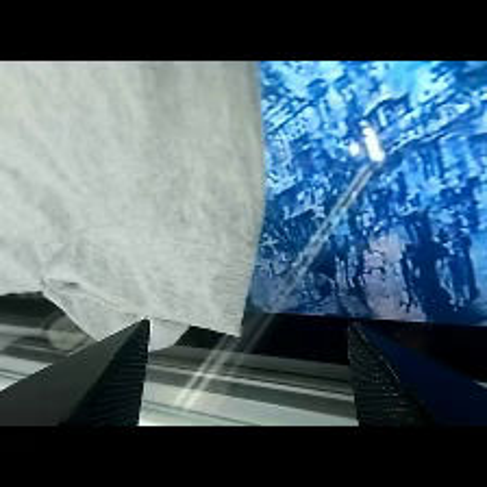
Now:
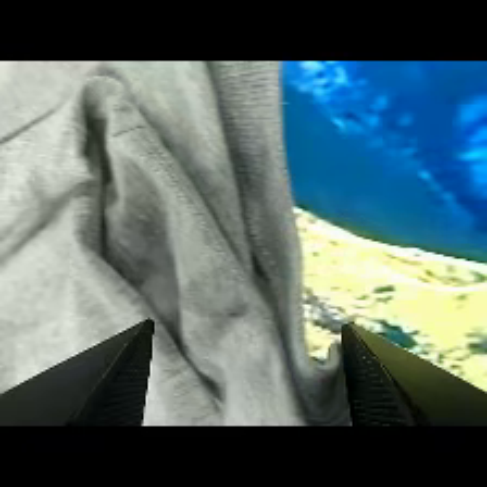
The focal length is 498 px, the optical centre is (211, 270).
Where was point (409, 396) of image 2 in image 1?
on the gripper
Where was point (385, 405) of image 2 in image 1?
on the gripper
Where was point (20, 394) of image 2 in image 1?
on the gripper
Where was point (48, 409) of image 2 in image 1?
on the gripper
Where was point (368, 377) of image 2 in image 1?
on the gripper
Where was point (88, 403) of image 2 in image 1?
on the gripper
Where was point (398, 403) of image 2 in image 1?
on the gripper
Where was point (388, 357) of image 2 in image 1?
on the gripper
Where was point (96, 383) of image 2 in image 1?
on the gripper
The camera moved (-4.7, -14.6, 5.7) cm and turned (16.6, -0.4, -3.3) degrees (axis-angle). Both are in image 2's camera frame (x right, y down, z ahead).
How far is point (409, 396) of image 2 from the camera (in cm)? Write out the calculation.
Same point in image 1: it moves with the camera, so can't triangulate
Estimated depth ≈ 12.7 cm
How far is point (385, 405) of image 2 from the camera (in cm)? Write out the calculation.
Same point in image 1: it moves with the camera, so can't triangulate
Estimated depth ≈ 14.3 cm
